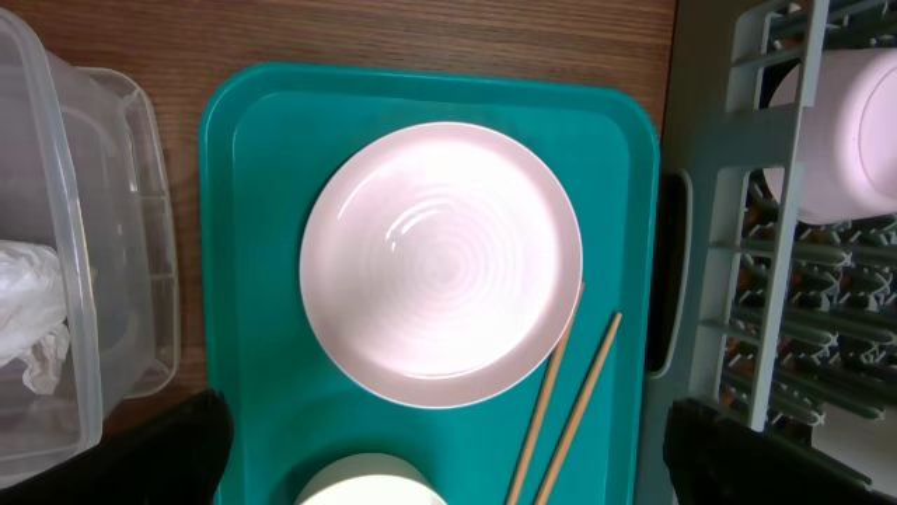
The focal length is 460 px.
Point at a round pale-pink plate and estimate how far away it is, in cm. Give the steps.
Pixel: (440, 257)
Edge pixels: (441, 122), (441, 407)
Size in the image = 407 - 122 = 285 px
Real size ~ 18.5 cm
Distance = focal length * real size / size in the image = 460 * 18.5 / 285 = 29.9 cm
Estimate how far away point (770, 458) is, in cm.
6.8
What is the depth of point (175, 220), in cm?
27.3
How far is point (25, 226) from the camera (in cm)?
25.3
